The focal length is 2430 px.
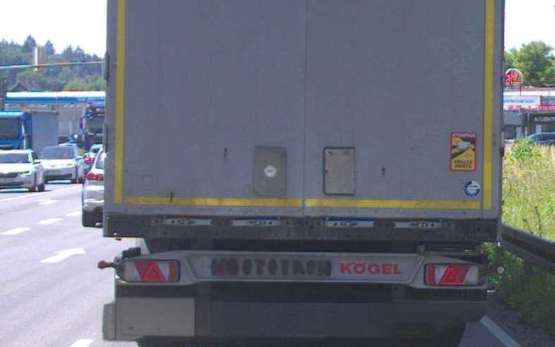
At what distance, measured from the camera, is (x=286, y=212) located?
15.3 metres

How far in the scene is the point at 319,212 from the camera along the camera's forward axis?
15253mm

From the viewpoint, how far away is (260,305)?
52.4 ft

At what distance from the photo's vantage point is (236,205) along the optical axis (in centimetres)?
1523

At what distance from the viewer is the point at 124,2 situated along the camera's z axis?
49.3 ft
